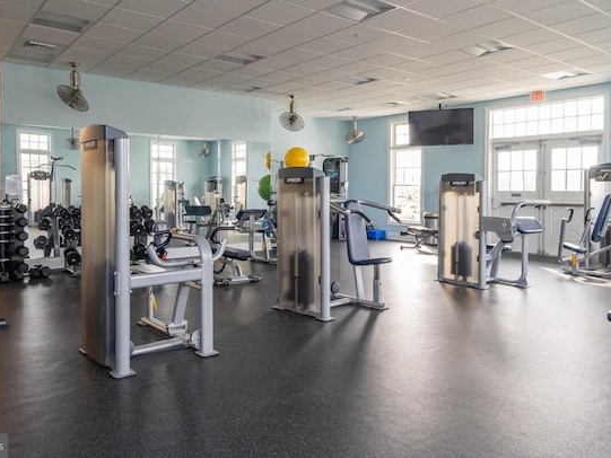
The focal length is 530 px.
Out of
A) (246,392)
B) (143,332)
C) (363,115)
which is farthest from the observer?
(363,115)

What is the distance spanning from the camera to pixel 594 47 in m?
6.71

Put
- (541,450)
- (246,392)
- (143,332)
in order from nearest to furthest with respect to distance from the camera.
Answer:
(541,450) → (246,392) → (143,332)

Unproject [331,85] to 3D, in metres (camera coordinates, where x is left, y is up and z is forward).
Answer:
(-0.43, 2.41, 8.90)

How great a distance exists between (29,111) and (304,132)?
21.3 feet

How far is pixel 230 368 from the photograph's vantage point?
3473 mm

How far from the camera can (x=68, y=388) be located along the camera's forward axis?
10.1ft

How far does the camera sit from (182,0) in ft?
16.5

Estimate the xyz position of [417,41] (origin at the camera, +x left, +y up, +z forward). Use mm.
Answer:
(-1338, 2252, 6384)

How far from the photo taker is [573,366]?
357cm

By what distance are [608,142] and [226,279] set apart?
21.9 ft

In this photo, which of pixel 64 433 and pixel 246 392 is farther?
pixel 246 392

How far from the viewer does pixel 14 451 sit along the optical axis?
231 cm

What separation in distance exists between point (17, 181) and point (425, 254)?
6763mm

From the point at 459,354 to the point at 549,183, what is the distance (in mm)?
7039

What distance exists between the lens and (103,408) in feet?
9.17

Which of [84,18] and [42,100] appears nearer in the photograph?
[84,18]

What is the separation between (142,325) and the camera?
454cm

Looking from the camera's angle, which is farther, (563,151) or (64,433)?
(563,151)

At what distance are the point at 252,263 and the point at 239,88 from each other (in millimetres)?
3086

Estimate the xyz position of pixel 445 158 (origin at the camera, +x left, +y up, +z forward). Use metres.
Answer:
(-2.99, 1.51, 11.39)

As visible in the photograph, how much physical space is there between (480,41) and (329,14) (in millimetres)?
2091

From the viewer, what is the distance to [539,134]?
9.84m
